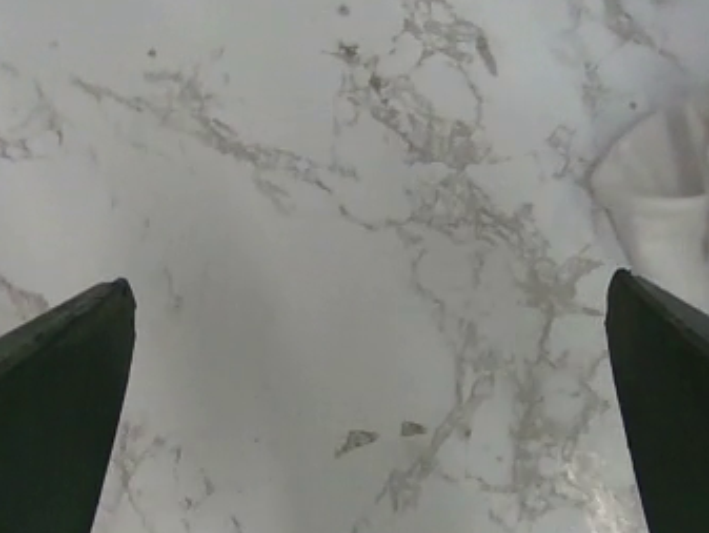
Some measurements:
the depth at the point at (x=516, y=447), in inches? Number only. 11.9
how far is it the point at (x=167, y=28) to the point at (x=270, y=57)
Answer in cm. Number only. 4.3
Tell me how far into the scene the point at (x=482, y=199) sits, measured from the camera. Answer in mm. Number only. 321
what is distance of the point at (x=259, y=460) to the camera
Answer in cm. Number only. 29.6
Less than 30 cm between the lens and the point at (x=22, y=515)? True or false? true
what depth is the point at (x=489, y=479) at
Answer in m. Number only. 0.299
